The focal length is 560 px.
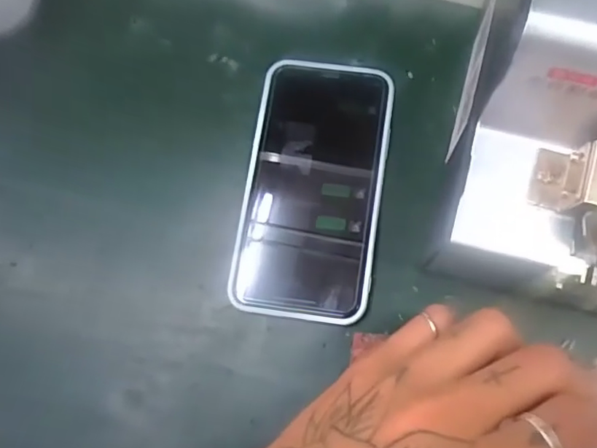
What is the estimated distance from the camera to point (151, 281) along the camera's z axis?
1.029 ft

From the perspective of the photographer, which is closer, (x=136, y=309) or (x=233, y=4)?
(x=136, y=309)

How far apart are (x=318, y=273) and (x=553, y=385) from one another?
0.13 meters

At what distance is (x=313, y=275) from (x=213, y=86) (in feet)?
0.42

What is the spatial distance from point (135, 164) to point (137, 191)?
0.66 inches

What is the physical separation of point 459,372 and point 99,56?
0.27m

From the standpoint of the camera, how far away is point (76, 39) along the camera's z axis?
343 mm

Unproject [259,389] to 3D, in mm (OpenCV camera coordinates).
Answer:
(-20, 88, 300)

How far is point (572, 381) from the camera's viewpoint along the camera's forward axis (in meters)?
0.20

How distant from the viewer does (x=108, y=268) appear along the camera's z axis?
0.32 m

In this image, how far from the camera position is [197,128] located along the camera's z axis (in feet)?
1.08

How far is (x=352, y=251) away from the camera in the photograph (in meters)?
0.30

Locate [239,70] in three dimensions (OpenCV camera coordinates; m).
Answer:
(-0.034, -0.091, 0.339)

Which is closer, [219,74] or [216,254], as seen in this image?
[216,254]

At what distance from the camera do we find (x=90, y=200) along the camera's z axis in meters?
0.32

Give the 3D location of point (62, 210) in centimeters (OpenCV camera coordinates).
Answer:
(-12.7, -0.7, 32.0)

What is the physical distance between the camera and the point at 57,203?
1.052 ft

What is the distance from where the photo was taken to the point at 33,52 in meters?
0.34

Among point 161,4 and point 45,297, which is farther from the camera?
point 161,4

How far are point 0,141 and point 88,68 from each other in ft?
0.21

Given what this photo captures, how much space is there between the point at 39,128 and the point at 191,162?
8.7 centimetres
